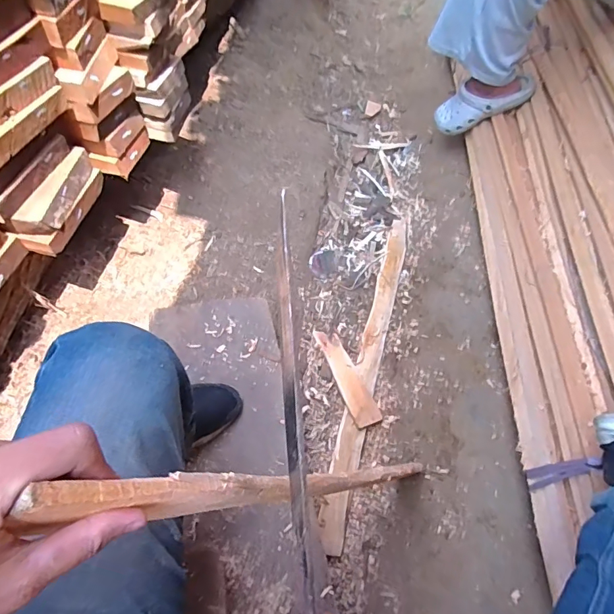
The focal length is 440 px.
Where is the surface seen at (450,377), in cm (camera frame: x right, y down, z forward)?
(32.9, 16.0, 100.4)

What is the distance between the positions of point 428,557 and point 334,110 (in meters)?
1.339

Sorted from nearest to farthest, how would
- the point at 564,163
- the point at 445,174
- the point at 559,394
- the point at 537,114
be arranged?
1. the point at 559,394
2. the point at 564,163
3. the point at 537,114
4. the point at 445,174

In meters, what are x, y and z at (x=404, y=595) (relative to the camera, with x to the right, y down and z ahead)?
(0.180, 0.536, 0.816)

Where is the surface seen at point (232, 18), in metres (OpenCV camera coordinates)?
(-0.270, -1.042, 1.587)

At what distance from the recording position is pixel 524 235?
0.962 meters

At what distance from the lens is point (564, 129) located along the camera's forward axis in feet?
3.348

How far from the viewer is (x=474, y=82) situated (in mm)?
1147

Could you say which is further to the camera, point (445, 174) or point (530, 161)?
point (445, 174)

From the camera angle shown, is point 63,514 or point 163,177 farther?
point 163,177

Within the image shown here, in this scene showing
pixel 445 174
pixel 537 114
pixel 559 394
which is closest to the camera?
pixel 559 394

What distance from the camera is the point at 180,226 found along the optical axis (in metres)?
1.133

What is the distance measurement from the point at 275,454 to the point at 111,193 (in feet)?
2.495

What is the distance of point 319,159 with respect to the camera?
1.298 meters

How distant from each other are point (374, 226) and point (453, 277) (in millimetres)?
257

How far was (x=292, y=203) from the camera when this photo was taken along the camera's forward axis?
117.7 cm

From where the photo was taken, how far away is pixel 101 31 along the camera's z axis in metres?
0.772

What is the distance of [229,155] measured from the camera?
128.7cm

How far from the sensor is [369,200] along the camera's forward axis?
1292 millimetres

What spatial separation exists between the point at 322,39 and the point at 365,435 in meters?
1.494

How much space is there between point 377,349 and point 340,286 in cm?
20.6

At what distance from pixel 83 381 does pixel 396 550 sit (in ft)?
2.490

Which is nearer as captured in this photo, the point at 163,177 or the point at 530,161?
the point at 530,161
